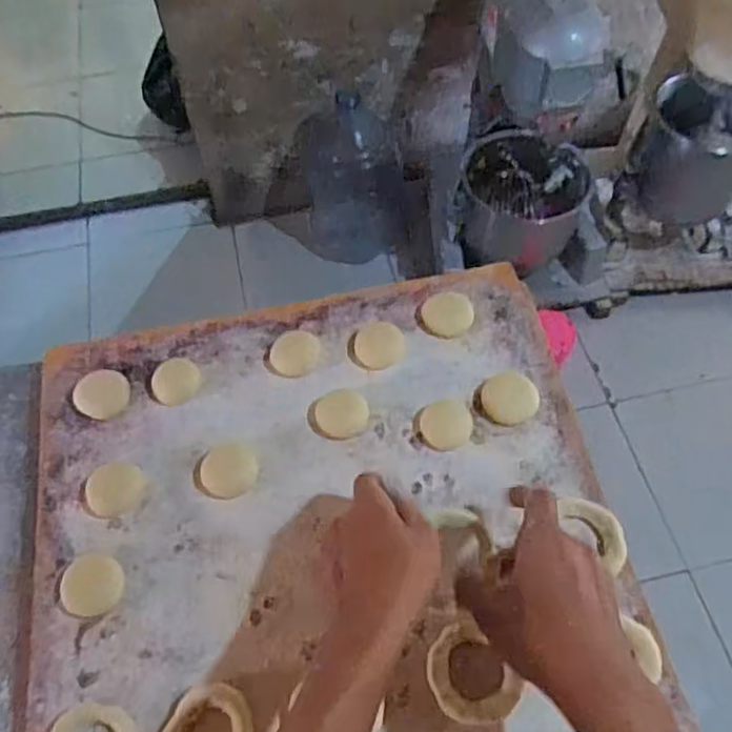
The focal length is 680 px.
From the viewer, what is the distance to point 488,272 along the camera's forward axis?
623 mm

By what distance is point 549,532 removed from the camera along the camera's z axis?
1.308 feet

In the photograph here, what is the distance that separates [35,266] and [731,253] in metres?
1.91

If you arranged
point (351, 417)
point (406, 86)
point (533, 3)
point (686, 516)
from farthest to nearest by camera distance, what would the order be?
point (406, 86)
point (686, 516)
point (533, 3)
point (351, 417)

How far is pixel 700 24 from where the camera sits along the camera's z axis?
4.648ft

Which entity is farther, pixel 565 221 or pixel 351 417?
pixel 565 221

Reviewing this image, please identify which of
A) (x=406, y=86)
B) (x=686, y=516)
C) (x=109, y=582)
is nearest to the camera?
(x=109, y=582)

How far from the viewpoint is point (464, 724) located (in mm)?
428

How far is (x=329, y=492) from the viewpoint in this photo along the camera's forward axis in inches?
20.39

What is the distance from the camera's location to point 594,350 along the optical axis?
5.535 feet

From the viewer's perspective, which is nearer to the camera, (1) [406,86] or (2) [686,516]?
(2) [686,516]

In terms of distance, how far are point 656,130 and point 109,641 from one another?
1.60 m

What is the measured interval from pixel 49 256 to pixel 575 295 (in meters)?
1.48

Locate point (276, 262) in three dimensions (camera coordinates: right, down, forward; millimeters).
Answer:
(-258, -297, 1952)

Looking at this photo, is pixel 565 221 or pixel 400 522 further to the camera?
pixel 565 221

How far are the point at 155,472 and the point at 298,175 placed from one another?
1.43 m

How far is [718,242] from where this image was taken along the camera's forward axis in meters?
1.74

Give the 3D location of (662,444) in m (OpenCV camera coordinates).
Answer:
(0.653, 0.173, 1.500)

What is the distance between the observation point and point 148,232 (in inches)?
78.15

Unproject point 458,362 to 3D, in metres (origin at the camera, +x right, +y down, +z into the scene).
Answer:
(0.078, -0.003, 0.575)

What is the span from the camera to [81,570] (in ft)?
1.62

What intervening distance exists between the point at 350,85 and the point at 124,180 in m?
0.86

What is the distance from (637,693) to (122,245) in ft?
6.24
